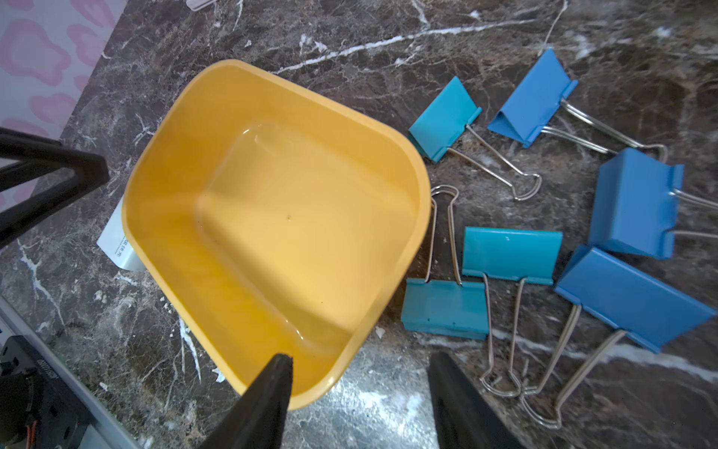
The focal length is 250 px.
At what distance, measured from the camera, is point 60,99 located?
45.5 centimetres

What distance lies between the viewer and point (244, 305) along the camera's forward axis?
8.15 inches

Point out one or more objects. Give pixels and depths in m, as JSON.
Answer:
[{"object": "yellow storage box", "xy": [170, 194], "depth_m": 0.243}, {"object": "binder clips", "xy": [513, 253], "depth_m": 0.155}]

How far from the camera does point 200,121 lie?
0.799 ft

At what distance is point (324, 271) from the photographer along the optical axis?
209 mm

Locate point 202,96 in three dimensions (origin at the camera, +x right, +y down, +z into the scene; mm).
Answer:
(-143, -111, 233)

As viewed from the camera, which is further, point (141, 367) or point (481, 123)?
point (141, 367)

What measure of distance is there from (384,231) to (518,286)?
0.097 meters

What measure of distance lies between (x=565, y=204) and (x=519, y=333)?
0.085 metres

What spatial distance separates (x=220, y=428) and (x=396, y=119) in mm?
220

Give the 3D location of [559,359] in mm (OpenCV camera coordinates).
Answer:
(120, 74, 149)

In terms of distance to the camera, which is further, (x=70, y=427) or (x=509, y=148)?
(x=70, y=427)

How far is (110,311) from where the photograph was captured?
0.952ft

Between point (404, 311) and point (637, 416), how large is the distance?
128mm

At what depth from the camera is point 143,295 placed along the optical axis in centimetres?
27.8

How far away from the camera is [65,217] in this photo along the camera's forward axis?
1.216 feet

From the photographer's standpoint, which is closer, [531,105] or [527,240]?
[527,240]

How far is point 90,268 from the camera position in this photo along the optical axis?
32.4cm
